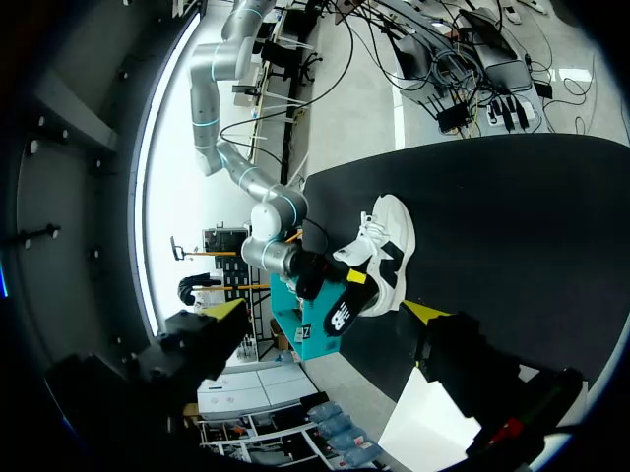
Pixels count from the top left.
Determine whether the spot at 189,269 or the spot at 408,83 is closer to the camera. Return JSON.
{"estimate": "spot at 408,83"}
Could you estimate how far the spot at 200,179 is from the camera (centimeters)? Return JSON.
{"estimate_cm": 279}
dist the spot at 234,120 to the spot at 408,83 (centimeters)? Return JSON.
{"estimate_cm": 309}
